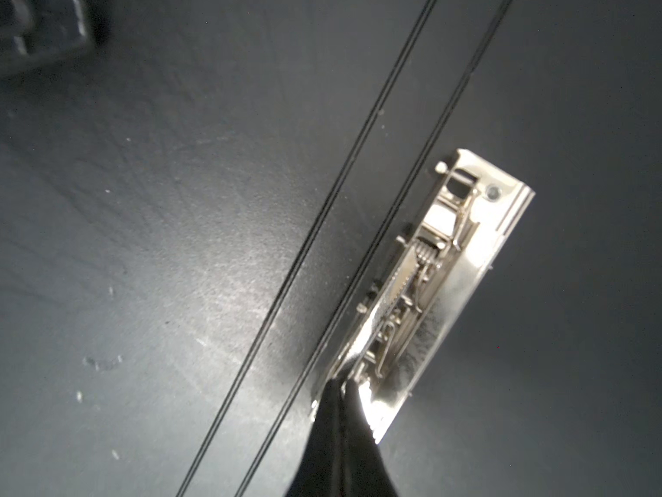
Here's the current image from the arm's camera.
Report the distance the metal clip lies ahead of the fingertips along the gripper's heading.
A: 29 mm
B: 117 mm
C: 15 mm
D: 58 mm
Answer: C
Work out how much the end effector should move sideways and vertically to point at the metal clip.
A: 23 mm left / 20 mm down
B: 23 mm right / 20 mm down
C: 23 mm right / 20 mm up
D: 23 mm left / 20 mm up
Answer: C
